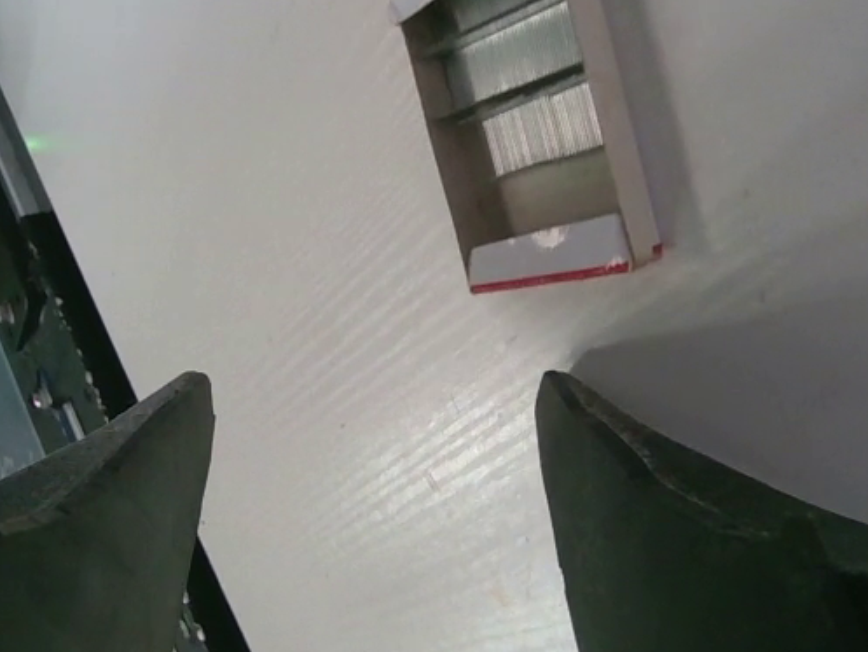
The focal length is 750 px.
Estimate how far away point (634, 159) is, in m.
0.125
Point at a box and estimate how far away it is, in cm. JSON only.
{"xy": [498, 2], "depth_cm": 12.9}
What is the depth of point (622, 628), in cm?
9.8
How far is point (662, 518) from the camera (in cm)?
8.5
